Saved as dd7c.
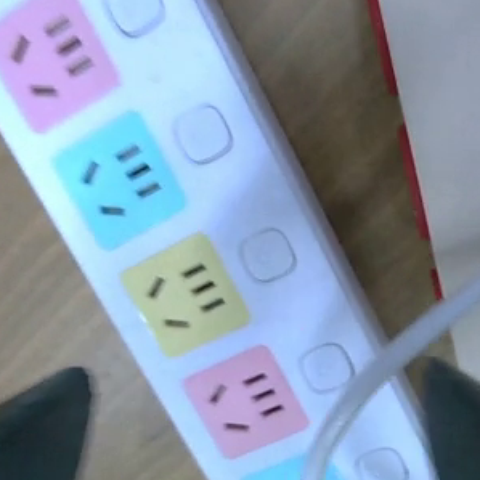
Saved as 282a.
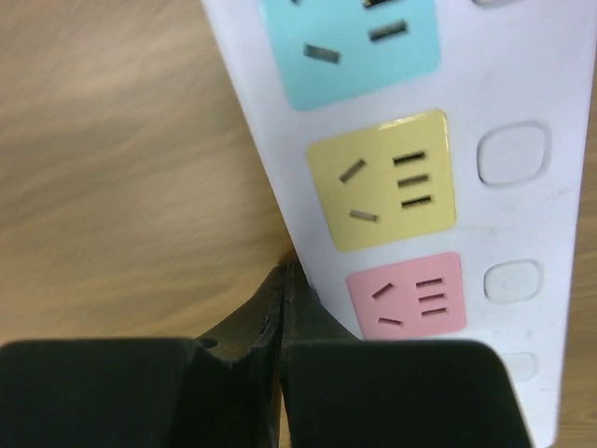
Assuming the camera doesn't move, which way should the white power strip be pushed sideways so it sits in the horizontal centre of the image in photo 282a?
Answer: left
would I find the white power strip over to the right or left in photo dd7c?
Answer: left
